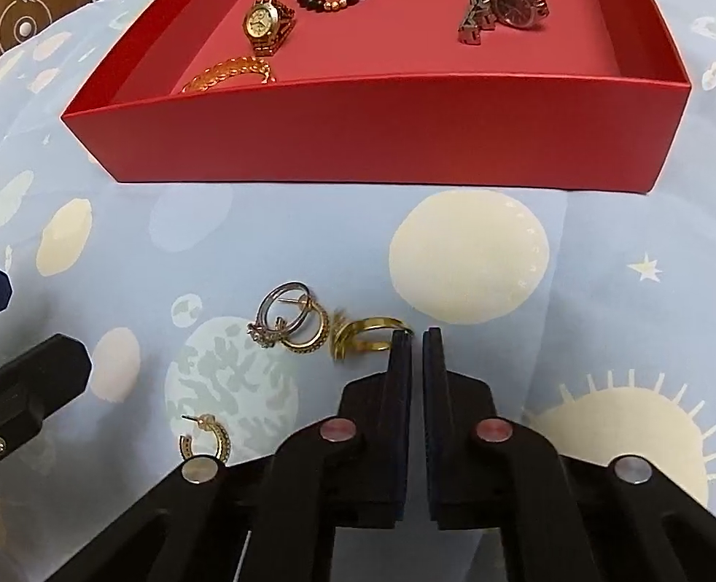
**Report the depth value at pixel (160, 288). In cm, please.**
16.6cm

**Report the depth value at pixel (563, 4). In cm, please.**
17.8cm

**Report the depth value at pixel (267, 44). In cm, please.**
20.9cm

